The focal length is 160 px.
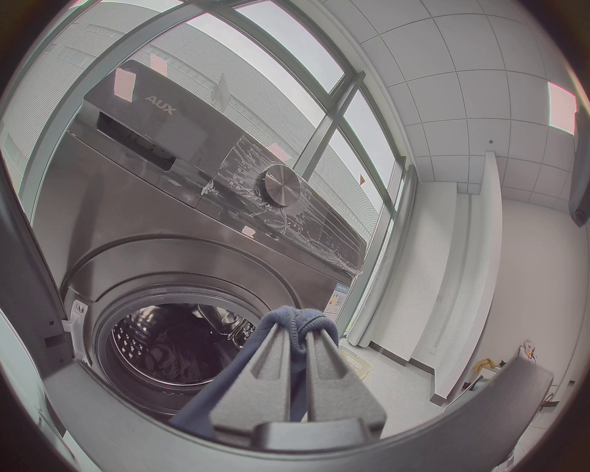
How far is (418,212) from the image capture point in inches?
85.83

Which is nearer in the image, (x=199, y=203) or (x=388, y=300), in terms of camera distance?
(x=199, y=203)

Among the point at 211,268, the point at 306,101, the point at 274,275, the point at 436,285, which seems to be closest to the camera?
the point at 211,268

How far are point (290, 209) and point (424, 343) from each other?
2589 mm

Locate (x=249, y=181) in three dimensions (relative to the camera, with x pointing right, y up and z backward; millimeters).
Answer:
(-56, 67, -189)

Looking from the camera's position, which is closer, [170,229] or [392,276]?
[170,229]

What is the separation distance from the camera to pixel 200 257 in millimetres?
181

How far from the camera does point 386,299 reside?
201.1 cm

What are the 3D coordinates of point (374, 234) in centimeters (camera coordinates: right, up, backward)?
(108.6, 2.3, -204.2)

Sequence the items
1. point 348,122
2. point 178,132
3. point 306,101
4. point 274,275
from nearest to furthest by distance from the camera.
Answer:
point 178,132 < point 274,275 < point 306,101 < point 348,122

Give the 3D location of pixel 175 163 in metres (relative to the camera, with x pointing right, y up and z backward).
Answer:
(-0.128, 0.078, -0.137)

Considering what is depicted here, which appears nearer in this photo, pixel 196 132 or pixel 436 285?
pixel 196 132

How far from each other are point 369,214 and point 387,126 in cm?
127.2

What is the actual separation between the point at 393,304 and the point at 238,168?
2.526m

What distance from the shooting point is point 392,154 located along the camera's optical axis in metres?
2.022

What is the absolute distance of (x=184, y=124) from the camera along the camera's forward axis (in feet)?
0.434

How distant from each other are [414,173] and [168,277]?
315.5 centimetres

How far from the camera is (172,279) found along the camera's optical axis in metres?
0.164

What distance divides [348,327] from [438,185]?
106.11 inches

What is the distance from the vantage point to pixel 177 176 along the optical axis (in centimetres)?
14.3

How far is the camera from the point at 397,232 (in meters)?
2.049

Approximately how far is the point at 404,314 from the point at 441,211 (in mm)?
1647

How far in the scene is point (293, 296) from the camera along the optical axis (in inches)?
10.71
